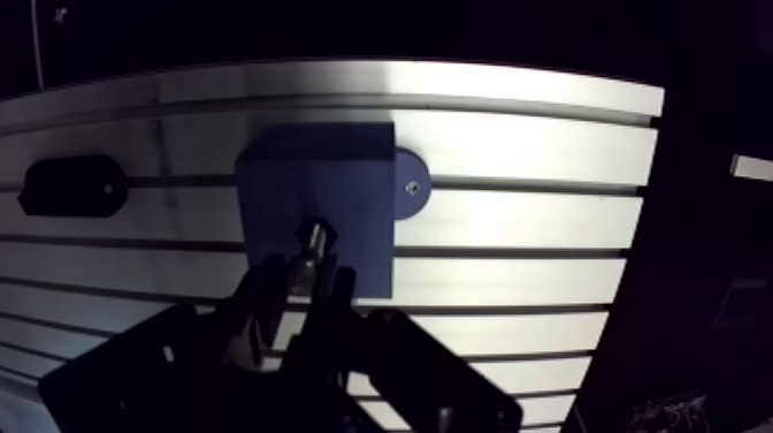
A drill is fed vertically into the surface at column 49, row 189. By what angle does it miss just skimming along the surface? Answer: ~77°
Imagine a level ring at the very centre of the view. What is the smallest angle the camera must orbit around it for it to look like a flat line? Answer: ~64°
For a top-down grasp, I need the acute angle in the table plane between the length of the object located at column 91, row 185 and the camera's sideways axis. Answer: ~3°
